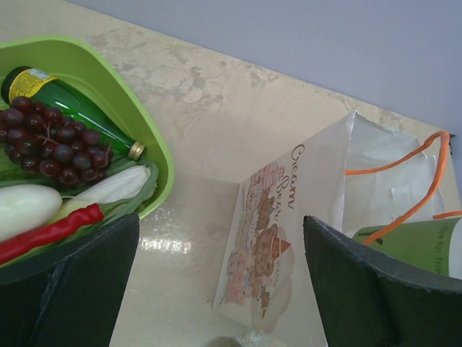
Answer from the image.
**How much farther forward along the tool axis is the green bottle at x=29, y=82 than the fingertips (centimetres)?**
Roughly 24.2 centimetres ahead of the tips.

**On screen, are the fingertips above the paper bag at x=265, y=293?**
Yes.

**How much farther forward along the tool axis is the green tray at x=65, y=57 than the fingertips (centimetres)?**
Roughly 30.8 centimetres ahead of the tips.

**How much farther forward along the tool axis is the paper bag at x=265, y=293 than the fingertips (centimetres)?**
Roughly 2.7 centimetres ahead of the tips.

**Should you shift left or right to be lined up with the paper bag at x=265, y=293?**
The paper bag at x=265, y=293? right.

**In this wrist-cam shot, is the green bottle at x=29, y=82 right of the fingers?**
No

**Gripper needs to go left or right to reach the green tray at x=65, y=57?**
Pretty sure it's left.

